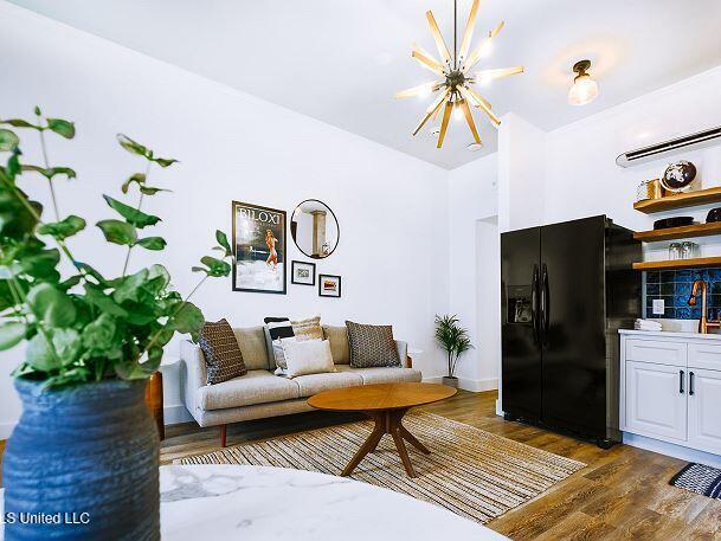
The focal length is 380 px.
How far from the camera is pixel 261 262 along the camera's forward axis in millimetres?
3975

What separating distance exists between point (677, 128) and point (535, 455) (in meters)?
3.20

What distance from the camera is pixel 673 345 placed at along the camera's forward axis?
9.57 feet

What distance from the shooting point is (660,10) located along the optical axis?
8.73 feet

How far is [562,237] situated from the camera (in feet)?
11.1

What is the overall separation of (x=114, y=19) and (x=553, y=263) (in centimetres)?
416

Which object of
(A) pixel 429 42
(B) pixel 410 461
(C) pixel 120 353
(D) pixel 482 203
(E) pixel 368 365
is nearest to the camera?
(C) pixel 120 353

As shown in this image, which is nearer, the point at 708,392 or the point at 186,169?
the point at 708,392

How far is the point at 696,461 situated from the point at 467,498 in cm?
198

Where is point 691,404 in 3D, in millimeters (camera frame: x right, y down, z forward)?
(2441, 985, 2788)

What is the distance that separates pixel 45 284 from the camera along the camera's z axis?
0.44 m

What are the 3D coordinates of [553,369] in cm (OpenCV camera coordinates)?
(172, 89, 338)

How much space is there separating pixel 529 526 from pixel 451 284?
390cm

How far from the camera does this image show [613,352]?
10.4 feet

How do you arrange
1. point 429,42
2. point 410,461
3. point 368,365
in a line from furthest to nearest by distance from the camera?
point 368,365 → point 429,42 → point 410,461

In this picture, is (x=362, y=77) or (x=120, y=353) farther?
(x=362, y=77)

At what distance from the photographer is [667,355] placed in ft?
9.66

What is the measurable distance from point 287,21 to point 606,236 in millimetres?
3091

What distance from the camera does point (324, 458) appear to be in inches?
106

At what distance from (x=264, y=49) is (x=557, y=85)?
107 inches

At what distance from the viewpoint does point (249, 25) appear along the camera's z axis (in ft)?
9.62

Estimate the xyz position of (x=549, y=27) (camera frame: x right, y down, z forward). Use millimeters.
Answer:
(1433, -1837, 2858)

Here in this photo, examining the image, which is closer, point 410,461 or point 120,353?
point 120,353
